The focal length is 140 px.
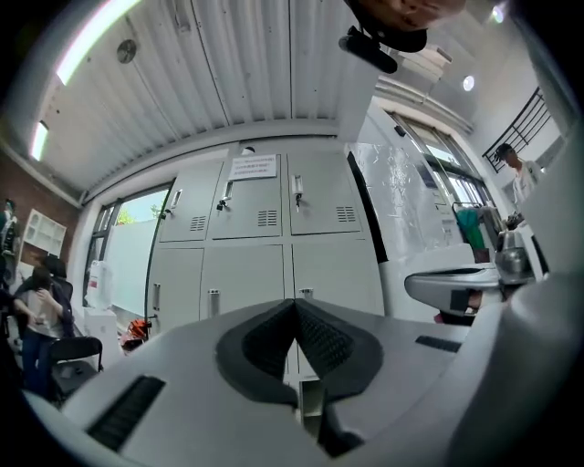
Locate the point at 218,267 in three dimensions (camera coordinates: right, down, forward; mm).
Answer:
(-245, 117, 419)

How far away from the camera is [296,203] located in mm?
499

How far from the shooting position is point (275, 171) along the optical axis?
1.828 feet

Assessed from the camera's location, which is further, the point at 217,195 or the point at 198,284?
the point at 217,195

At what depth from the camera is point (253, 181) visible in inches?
21.46

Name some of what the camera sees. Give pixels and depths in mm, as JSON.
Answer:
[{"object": "lockers", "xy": [274, 220], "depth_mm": 478}]

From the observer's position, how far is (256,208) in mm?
497

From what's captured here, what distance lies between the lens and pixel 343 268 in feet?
1.354

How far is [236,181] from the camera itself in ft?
1.800

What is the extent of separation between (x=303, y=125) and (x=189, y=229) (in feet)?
4.797

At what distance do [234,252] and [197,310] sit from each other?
0.238 m

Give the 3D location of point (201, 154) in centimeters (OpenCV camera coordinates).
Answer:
(-103.2, -88.7, 127.0)

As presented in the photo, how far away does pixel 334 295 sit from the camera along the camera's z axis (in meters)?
0.382

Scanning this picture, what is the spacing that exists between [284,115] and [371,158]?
1.206 metres

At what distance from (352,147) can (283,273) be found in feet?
2.440

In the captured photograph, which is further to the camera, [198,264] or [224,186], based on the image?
[224,186]

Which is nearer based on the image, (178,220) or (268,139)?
(178,220)

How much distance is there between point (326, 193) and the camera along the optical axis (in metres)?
0.514
